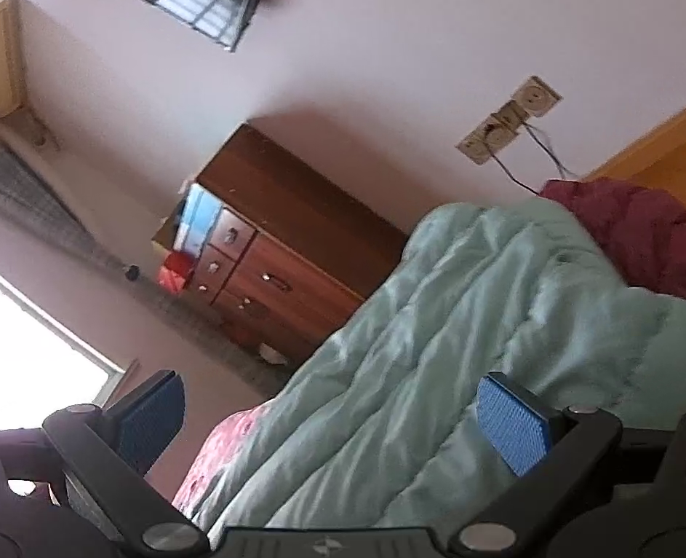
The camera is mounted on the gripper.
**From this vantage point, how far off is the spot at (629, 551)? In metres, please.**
0.052 m

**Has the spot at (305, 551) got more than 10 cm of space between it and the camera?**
no

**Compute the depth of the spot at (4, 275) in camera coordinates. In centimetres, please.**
282.6 cm

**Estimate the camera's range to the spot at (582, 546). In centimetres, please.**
5.4 cm

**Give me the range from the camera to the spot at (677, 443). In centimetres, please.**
7.5 cm

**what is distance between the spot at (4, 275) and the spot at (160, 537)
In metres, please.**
3.440 m

